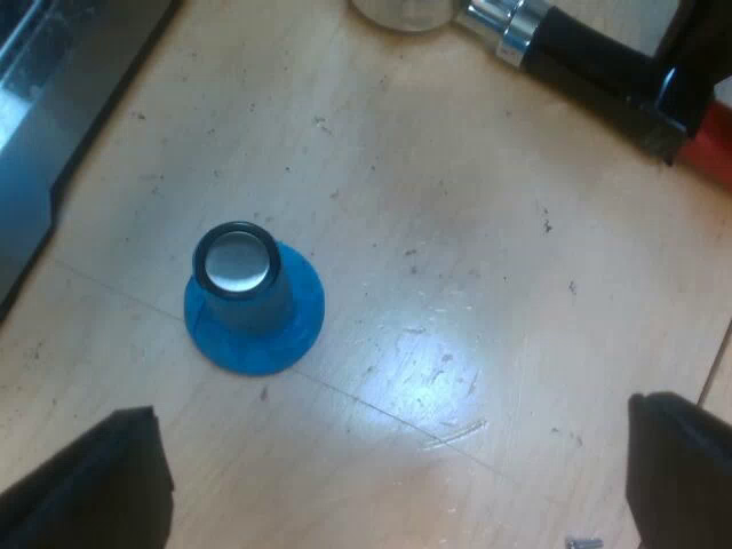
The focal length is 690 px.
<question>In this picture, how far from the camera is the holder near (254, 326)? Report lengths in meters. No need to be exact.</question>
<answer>About 0.23 meters from the camera.</answer>
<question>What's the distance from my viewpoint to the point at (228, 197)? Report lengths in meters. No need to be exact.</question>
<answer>That's 0.27 meters.</answer>
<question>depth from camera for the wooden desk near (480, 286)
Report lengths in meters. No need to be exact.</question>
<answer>It's 0.27 meters away.</answer>
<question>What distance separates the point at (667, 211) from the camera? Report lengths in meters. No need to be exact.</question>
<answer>Roughly 0.28 meters from the viewpoint.</answer>
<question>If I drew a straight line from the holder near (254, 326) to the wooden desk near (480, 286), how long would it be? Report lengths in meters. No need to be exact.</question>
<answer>About 0.09 meters.</answer>
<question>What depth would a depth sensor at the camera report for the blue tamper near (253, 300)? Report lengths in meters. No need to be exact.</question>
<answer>Maybe 0.20 meters.</answer>
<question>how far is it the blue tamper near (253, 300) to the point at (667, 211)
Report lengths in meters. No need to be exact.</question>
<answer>Roughly 0.18 meters.</answer>
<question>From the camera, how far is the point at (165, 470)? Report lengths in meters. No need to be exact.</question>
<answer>0.12 meters from the camera.</answer>
